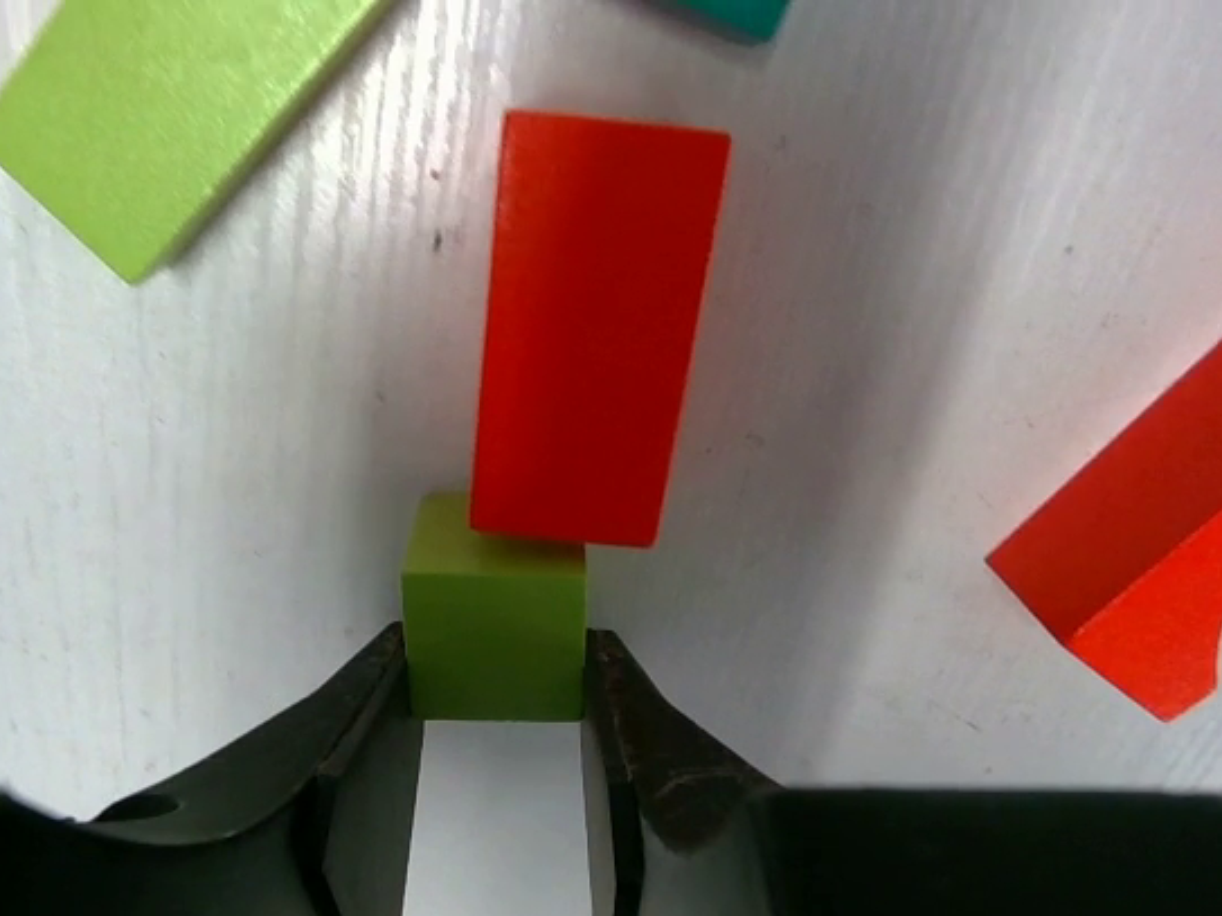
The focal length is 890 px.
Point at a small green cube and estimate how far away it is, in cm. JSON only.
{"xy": [489, 620], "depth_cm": 12.1}
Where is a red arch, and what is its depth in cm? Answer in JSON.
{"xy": [1151, 563], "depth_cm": 11.5}
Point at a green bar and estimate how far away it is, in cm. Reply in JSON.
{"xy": [172, 111], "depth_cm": 10.2}
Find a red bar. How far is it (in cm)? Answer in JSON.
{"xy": [599, 325], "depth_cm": 10.1}
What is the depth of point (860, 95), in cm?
11.2
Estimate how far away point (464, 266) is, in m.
0.122
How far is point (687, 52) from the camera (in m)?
0.110
